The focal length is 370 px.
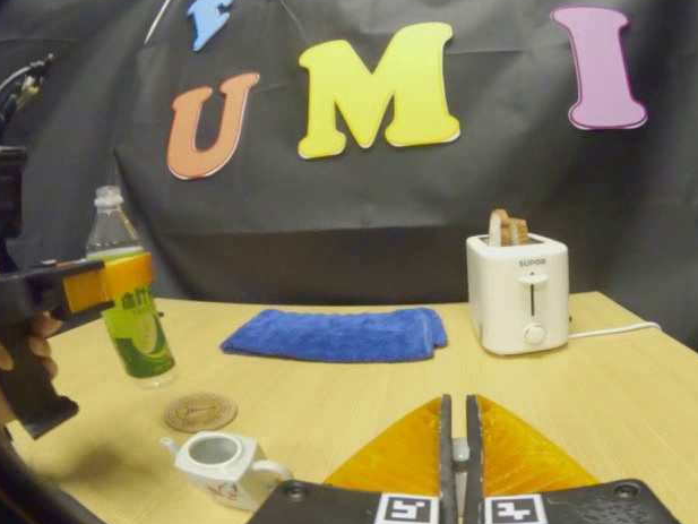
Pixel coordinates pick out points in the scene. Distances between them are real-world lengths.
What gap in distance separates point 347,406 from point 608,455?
0.279 meters

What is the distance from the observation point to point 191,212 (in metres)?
0.977

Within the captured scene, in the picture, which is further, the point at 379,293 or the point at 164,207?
the point at 164,207

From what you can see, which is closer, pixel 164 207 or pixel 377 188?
pixel 377 188

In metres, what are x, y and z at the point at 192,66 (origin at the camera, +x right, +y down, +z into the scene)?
(-0.544, -0.669, 0.948)

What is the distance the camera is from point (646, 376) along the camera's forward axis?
0.306 metres

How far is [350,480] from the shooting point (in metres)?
0.085

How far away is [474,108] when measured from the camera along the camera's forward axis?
0.646m

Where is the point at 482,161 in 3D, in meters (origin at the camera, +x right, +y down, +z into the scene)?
(0.247, -0.223, 0.656)

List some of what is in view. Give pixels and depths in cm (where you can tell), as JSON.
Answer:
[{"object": "worktop", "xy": [640, 410], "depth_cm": 25.1}, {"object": "coaster", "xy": [200, 411], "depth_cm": 39.3}, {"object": "teapot", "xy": [222, 464]}, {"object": "toaster", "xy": [518, 291], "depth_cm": 43.7}]

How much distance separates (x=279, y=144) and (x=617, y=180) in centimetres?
74.3

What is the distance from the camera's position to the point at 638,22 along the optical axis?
1.417 feet

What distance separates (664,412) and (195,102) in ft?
4.097

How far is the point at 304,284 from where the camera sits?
34.82 inches

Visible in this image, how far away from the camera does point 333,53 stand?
764 millimetres

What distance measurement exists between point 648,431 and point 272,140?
0.926m

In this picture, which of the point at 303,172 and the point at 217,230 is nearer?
the point at 303,172

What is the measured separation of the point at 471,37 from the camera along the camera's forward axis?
24.37 inches
